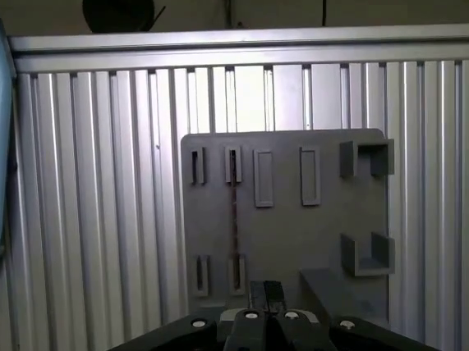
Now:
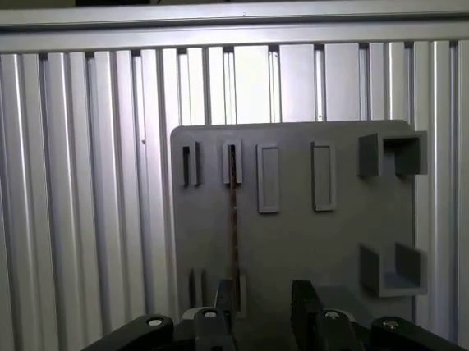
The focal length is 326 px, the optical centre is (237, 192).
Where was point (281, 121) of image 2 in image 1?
[274, 130]
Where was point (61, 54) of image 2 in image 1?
[88, 73]
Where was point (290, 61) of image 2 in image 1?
[282, 78]
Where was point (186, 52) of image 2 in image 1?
[194, 71]
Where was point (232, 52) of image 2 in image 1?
[232, 70]
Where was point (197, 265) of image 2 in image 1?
[203, 252]
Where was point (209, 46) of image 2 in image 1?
[213, 66]
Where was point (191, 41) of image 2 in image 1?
[199, 62]
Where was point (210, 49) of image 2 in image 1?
[214, 69]
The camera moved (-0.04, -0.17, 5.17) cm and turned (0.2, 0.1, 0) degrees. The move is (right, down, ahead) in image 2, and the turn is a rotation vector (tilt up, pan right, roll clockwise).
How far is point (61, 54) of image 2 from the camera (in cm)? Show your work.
Match in image 1: (88, 73)
Lens distortion: small
Corrected for the turn = (88, 73) rotated by (-0.2, -0.1, 0) degrees = (88, 74)
Disparity in x = 88 − 61 = 27 px
Pixels from centre = 88 − 237 = -149 px
Depth = (focal length × move right − pixels from centre × move ahead) / disparity = (326 × (-0.04) − (-149) × 5.17) / 27 = (-13.04 − (-770.33)) / 27 = 757.29 / 27 = 28.0 cm
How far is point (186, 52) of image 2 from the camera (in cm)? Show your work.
Match in image 1: (194, 71)
Lens distortion: small
Corrected for the turn = (194, 71) rotated by (-0.2, -0.1, 0) degrees = (193, 72)
Disparity in y = 72 − 52 = 20 px
Pixels from centre = 72 − 192 = -120 px
Depth = (focal length × move down − pixels from centre × move ahead) / disparity = (326 × (-0.17) − (-120) × 5.17) / 20 = (-55.42 − (-620.4)) / 20 = 564.98 / 20 = 28.2 cm
